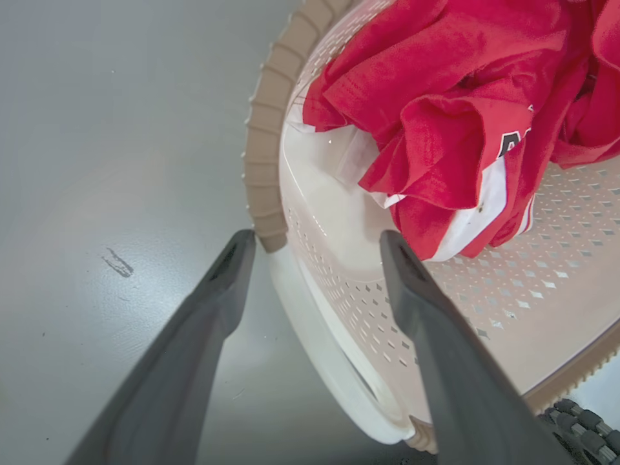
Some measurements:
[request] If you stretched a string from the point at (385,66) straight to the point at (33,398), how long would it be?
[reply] 34.1 cm
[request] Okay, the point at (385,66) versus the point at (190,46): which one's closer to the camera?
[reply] the point at (385,66)
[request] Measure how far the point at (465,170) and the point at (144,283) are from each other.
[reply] 23.1 cm
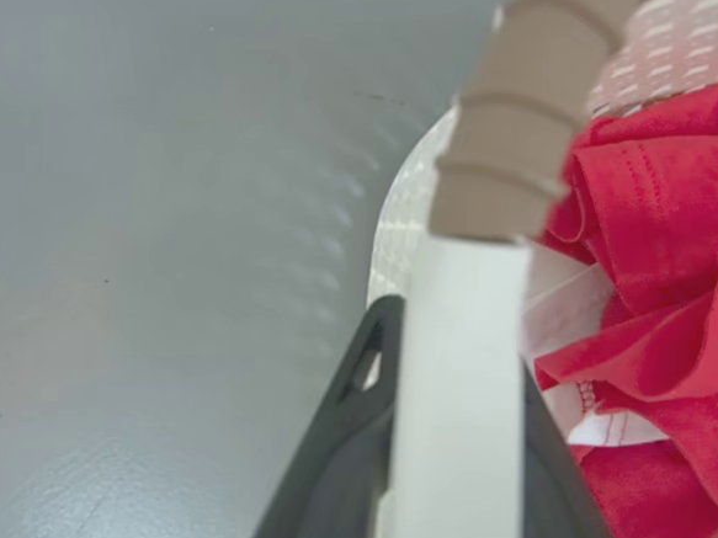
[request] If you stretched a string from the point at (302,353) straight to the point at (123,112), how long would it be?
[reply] 9.4 cm
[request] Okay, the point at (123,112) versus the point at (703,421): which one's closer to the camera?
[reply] the point at (703,421)
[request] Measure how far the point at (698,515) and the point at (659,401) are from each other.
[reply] 4.2 cm
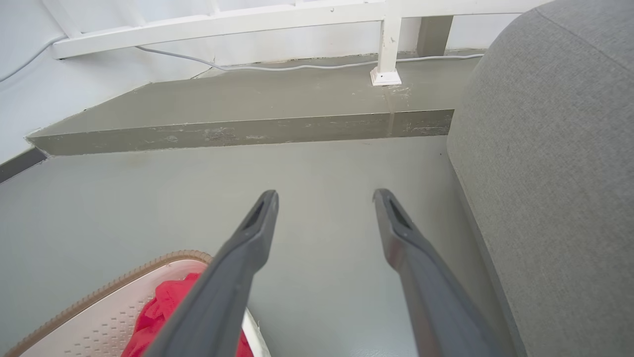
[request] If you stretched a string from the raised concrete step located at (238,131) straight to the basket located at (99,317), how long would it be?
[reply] 43.4 cm
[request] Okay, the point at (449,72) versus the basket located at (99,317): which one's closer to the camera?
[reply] the basket located at (99,317)
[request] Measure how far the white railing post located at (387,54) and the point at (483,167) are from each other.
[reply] 40.1 cm
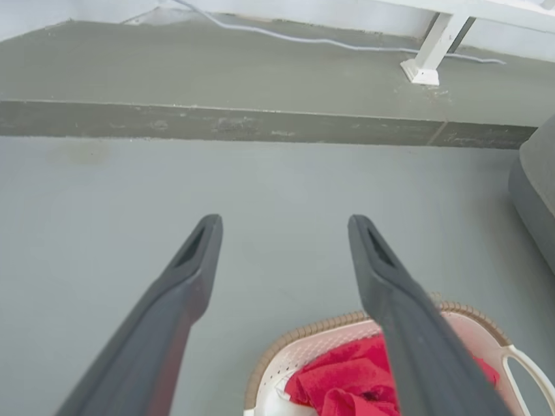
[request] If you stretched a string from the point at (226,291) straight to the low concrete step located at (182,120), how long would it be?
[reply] 30.0 cm
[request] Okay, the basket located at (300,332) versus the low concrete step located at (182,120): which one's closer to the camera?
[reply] the basket
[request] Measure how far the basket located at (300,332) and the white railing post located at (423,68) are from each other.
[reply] 65.1 cm
